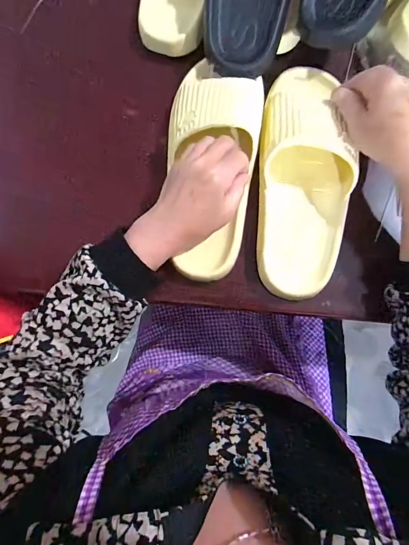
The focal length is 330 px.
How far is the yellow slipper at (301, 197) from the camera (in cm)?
36.4
